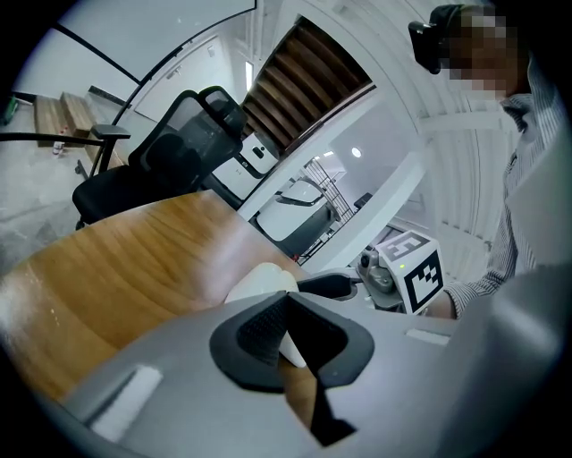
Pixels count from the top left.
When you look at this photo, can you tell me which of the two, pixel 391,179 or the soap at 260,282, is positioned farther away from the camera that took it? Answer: Pixel 391,179
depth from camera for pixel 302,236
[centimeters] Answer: 153.9 centimeters
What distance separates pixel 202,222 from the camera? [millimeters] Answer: 263 millimeters
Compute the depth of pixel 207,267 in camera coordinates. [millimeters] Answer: 188 millimeters
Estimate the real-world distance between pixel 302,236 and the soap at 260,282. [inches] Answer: 55.6 inches
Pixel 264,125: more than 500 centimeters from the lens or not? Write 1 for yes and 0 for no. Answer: 0
